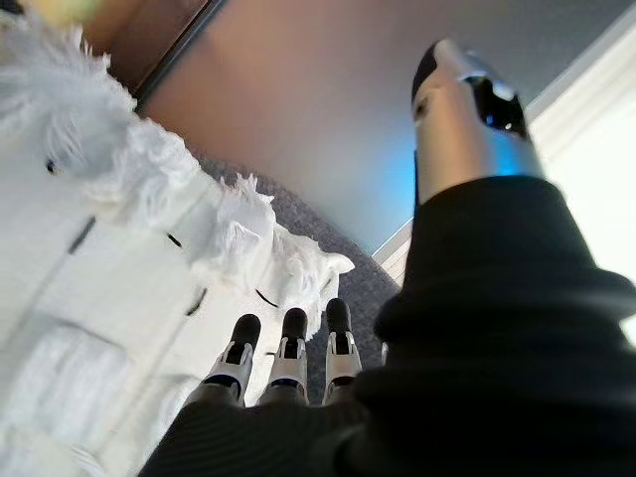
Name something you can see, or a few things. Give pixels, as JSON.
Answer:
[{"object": "cushion", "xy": [108, 289]}]

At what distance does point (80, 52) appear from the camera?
238mm
